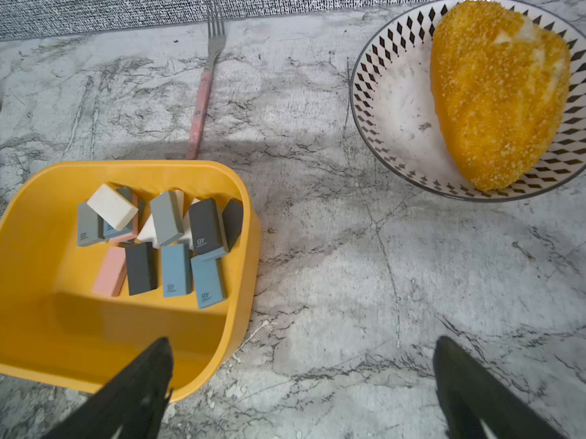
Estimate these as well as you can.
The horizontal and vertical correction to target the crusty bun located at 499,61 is 13.7 centimetres right and 8.6 centimetres up.
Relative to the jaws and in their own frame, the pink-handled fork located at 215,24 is 13.2 centimetres left, 12.9 centimetres up and 39.5 centimetres forward.
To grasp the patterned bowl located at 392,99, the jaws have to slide right.
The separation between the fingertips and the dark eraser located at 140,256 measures 23.3 centimetres.
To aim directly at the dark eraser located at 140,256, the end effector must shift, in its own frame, down.
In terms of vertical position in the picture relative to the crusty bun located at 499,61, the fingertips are further down.
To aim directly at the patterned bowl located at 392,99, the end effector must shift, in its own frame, up.
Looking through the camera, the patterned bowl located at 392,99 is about 28.3 centimetres away.
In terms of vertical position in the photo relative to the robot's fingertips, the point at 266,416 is further down.
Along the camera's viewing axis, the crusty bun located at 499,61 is 19.2 centimetres out.
